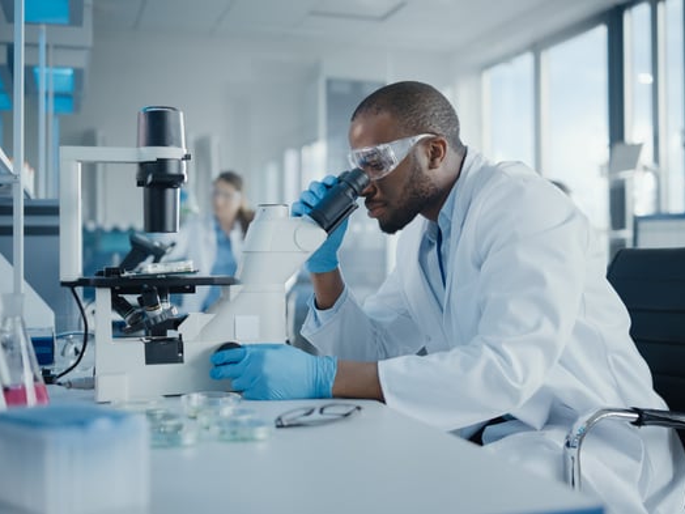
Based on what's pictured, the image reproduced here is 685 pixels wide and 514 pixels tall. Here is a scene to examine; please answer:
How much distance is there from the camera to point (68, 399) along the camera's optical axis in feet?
4.07

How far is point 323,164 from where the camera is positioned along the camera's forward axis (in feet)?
19.9

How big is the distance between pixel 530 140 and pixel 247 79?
2.36 metres

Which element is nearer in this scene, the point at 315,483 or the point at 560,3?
the point at 315,483

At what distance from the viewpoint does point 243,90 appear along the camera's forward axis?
6215 millimetres

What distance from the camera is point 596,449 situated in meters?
1.29

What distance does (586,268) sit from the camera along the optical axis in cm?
141

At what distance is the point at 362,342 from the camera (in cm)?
169

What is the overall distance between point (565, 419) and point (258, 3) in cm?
455

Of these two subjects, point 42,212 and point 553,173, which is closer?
point 42,212

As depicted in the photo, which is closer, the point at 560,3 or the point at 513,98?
the point at 560,3

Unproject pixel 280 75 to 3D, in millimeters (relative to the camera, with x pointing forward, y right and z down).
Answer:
(6316, -519, -1522)

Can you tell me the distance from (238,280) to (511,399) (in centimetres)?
48

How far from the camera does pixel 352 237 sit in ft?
21.0

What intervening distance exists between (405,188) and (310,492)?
1008mm

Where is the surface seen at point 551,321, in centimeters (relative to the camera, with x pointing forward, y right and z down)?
(122, 34, 10)

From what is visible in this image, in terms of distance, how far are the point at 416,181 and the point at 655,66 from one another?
362cm

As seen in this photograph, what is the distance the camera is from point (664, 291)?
60.4 inches

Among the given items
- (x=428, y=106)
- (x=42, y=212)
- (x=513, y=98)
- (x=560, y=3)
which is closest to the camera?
(x=428, y=106)

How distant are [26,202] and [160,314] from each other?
3.87 ft

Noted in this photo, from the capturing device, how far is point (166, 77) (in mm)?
6036

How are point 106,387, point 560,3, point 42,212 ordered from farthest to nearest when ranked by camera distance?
point 560,3, point 42,212, point 106,387

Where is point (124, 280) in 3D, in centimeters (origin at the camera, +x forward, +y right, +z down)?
(115, -33, 4)
